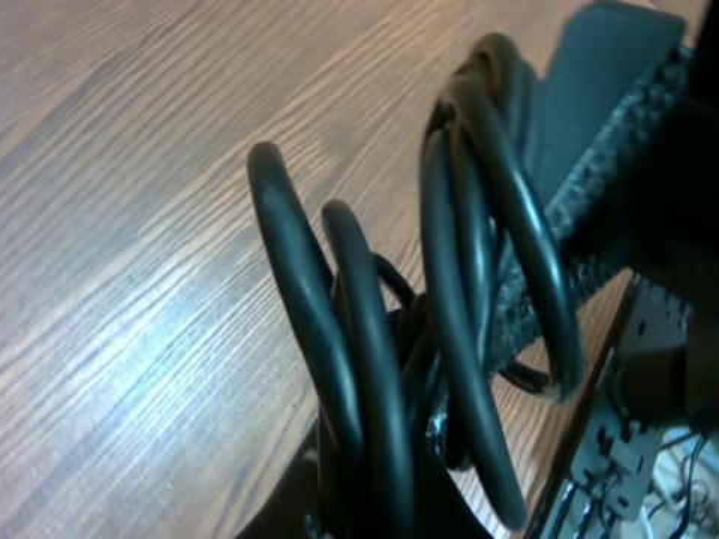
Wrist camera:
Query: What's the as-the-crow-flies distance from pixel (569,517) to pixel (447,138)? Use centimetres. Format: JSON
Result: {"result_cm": 36.9}
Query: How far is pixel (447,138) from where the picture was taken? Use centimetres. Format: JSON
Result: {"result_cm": 9.1}
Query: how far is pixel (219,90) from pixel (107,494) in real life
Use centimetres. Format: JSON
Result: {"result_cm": 31.3}
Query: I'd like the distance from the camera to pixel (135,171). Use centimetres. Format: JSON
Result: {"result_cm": 37.2}
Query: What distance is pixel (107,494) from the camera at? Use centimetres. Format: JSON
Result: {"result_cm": 30.0}
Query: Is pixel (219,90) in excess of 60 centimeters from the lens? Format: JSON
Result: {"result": false}
